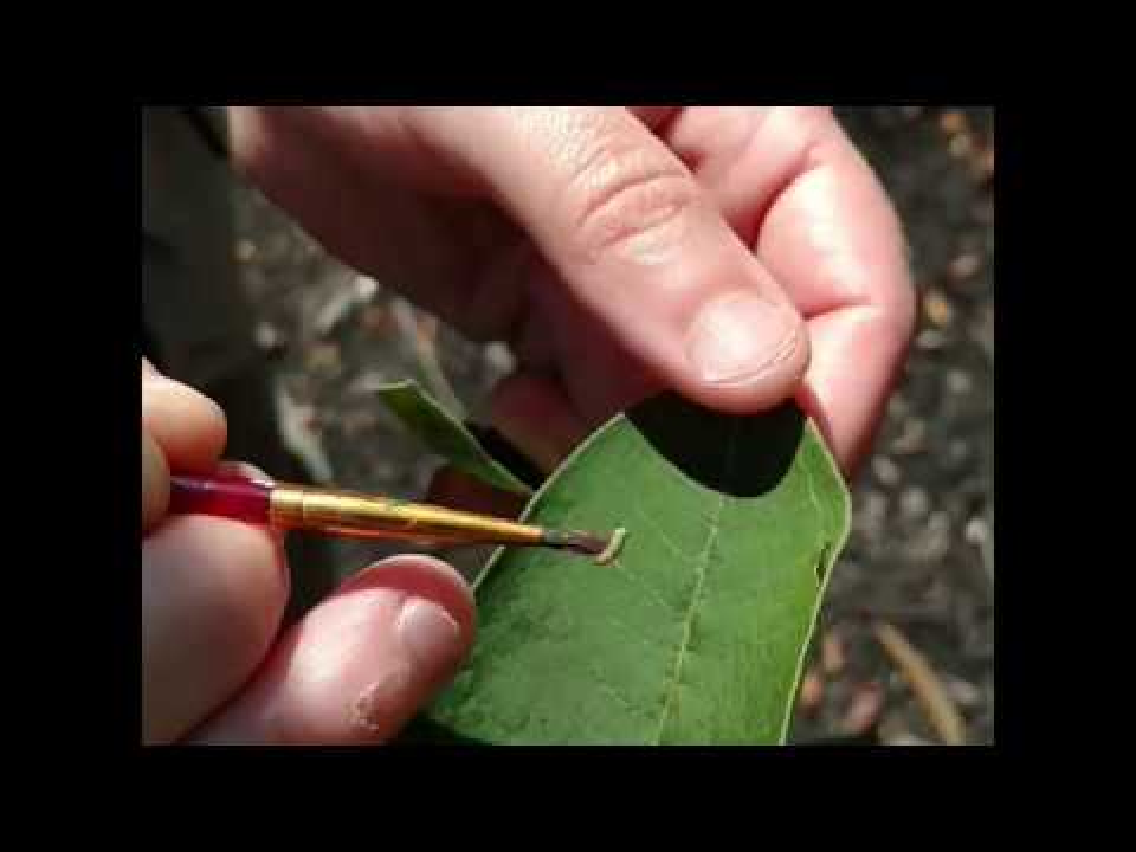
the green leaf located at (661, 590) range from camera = 327 millimetres
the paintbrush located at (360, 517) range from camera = 322 millimetres
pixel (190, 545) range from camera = 323 millimetres
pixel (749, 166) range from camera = 453 millimetres
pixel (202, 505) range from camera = 328 millimetres
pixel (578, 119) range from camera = 390 millimetres
